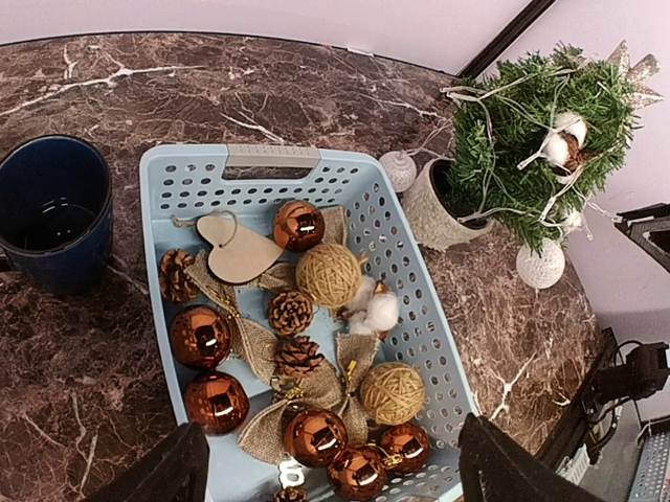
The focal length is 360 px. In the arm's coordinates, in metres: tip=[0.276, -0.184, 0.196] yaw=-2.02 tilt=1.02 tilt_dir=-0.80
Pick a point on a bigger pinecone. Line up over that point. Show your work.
Bigger pinecone: pixel (296, 358)
Spot straight below the gripper: (223, 436)
Gap right in the image ~ 0.051 m
Gap up in the image ~ 0.061 m
Image right, in the arm's axes = (cos(yaw), sin(yaw)) = (cos(-2.02), sin(-2.02)) = (-0.434, -0.901)
Image up, in the arm's axes = (-sin(yaw), cos(yaw)) = (0.901, -0.434)
Move = gap right * image right + gap up * image up = 0.051 * (-0.434, -0.901) + 0.061 * (0.901, -0.434) = (0.033, -0.072) m
Goal = tip + move = (0.276, -0.184) + (0.033, -0.072) = (0.309, -0.256) m
Length of the move = sqrt(0.033**2 + (-0.072)**2) = 0.079 m
Lined up before moving (within 0.02 m)? 0.079 >= 0.02, so no
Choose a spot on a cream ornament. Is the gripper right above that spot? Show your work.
Cream ornament: pixel (540, 271)
Spot straight below the gripper: (223, 436)
Gap right in the image ~ 0.247 m
Gap up in the image ~ 0.128 m
Image right, in the arm's axes = (cos(yaw), sin(yaw)) = (cos(-2.02), sin(-2.02)) = (-0.434, -0.901)
Image up, in the arm's axes = (-sin(yaw), cos(yaw)) = (0.901, -0.434)
Move = gap right * image right + gap up * image up = 0.247 * (-0.434, -0.901) + 0.128 * (0.901, -0.434) = (0.008, -0.278) m
Goal = tip + move = (0.276, -0.184) + (0.008, -0.278) = (0.284, -0.462) m
Length of the move = sqrt(0.008**2 + (-0.278)**2) = 0.278 m
Lined up (within 0.02 m)? 0.278 >= 0.02, so no
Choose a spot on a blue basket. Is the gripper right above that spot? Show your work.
Blue basket: pixel (184, 183)
Spot straight below the gripper: (223, 436)
Gap right in the image ~ -0.054 m
Gap up in the image ~ 0.175 m
Image right, in the arm's axes = (cos(yaw), sin(yaw)) = (cos(-2.02), sin(-2.02)) = (-0.434, -0.901)
Image up, in the arm's axes = (-sin(yaw), cos(yaw)) = (0.901, -0.434)
Move = gap right * image right + gap up * image up = -0.054 * (-0.434, -0.901) + 0.175 * (0.901, -0.434) = (0.181, -0.027) m
Goal = tip + move = (0.276, -0.184) + (0.181, -0.027) = (0.457, -0.211) m
Length of the move = sqrt(0.181**2 + (-0.027)**2) = 0.183 m
Lined up (within 0.02 m)? 0.183 >= 0.02, so no
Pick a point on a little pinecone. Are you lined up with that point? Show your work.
Little pinecone: pixel (178, 288)
Spot straight below the gripper: (223, 436)
Gap right in the image ~ -0.041 m
Gap up in the image ~ 0.099 m
Image right, in the arm's axes = (cos(yaw), sin(yaw)) = (cos(-2.02), sin(-2.02)) = (-0.434, -0.901)
Image up, in the arm's axes = (-sin(yaw), cos(yaw)) = (0.901, -0.434)
Move = gap right * image right + gap up * image up = -0.041 * (-0.434, -0.901) + 0.099 * (0.901, -0.434) = (0.107, -0.006) m
Goal = tip + move = (0.276, -0.184) + (0.107, -0.006) = (0.383, -0.190) m
Length of the move = sqrt(0.107**2 + (-0.006)**2) = 0.107 m
Lined up (within 0.02 m)? 0.107 >= 0.02, so no
